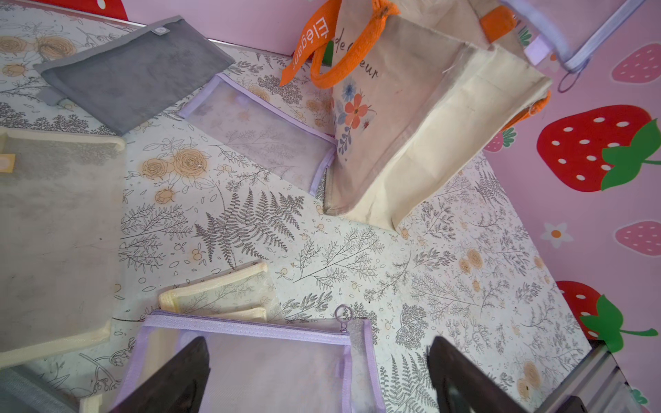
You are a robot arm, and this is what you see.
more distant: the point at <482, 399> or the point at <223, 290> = The point at <223, 290>.
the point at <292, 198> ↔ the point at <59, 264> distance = 26.1 centimeters.
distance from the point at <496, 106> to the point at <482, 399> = 27.9 centimeters.
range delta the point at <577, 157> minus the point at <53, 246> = 28.8 centimeters.
